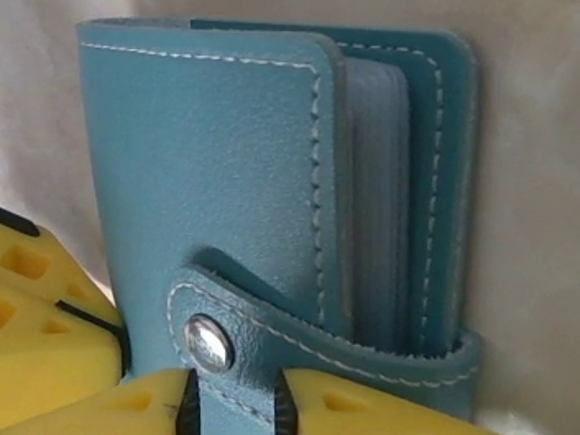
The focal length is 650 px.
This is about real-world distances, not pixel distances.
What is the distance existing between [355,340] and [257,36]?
1.71 inches

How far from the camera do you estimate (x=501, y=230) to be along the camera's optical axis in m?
0.089

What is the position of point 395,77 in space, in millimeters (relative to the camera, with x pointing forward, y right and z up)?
(82, 13, 18)

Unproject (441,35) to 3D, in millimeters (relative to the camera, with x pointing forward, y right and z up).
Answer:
(82, 19, 23)

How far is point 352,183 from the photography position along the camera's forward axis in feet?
0.275

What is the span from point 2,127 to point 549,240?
0.579 feet

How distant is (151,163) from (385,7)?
45mm

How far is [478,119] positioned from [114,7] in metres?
0.090

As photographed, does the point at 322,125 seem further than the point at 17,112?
No

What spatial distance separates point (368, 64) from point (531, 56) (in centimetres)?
1.9

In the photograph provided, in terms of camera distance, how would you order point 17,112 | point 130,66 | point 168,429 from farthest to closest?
point 17,112
point 130,66
point 168,429

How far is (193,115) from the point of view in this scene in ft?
0.311

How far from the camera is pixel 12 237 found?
0.485ft

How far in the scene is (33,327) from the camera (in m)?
0.128

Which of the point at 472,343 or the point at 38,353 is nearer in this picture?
the point at 472,343

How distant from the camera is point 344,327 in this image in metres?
0.088

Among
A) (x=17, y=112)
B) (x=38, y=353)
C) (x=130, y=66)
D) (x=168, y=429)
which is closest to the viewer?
(x=168, y=429)

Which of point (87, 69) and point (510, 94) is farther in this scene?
point (87, 69)

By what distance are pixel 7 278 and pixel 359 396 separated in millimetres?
87

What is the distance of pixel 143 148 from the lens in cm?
10.7

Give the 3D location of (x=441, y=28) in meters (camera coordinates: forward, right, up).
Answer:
(0.086, 0.020, 0.025)

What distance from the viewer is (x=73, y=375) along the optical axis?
13.2 centimetres

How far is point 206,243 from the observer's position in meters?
0.102
